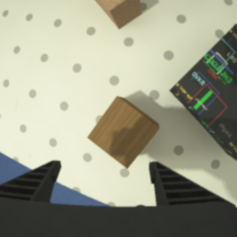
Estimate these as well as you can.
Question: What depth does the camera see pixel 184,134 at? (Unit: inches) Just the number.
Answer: 9.5

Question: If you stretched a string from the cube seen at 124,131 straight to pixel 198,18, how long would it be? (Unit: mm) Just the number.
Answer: 164

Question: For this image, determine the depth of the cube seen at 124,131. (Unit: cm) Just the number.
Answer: 20.2

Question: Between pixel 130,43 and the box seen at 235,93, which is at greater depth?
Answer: pixel 130,43

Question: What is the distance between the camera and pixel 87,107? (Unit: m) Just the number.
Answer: 0.259

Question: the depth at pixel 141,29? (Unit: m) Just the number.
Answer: 0.242

